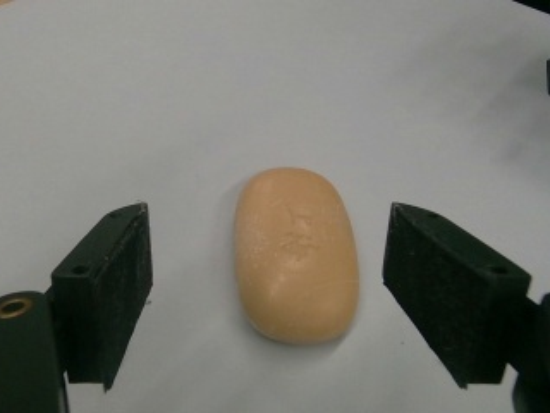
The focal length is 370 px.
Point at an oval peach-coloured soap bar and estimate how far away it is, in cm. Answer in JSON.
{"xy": [298, 252], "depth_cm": 16.5}
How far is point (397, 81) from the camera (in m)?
0.28
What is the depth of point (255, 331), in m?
0.17
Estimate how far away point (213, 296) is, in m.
0.18
